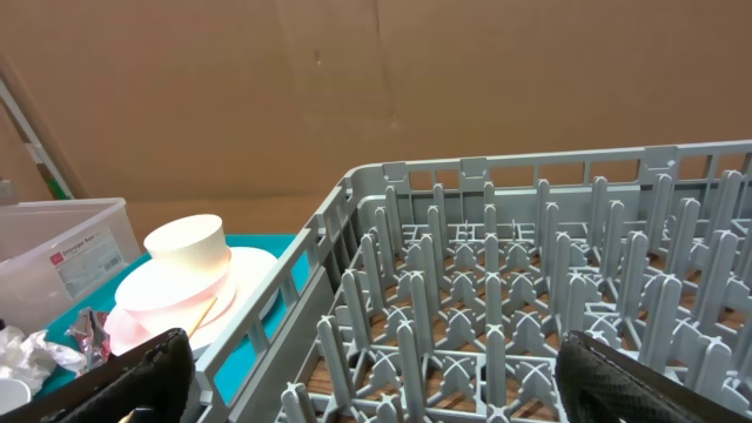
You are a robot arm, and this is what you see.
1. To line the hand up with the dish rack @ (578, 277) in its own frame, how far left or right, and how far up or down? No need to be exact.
Right: 13 cm and down: 7 cm
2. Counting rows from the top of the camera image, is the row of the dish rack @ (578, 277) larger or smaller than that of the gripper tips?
Smaller
